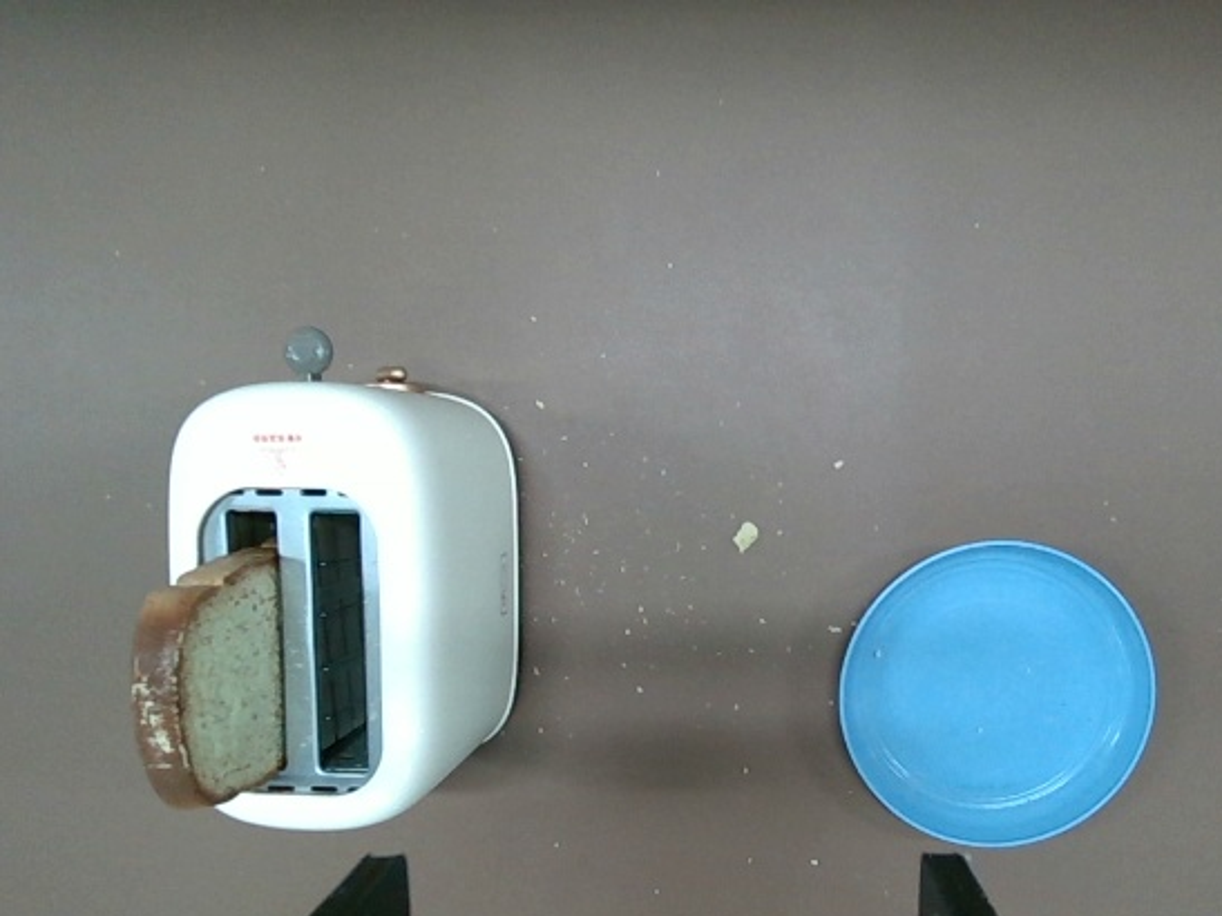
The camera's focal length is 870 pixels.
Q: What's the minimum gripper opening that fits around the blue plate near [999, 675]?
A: 19.6 centimetres, roughly.
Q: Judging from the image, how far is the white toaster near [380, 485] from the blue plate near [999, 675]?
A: roughly 38.9 centimetres
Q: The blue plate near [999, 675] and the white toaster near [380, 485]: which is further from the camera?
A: the blue plate
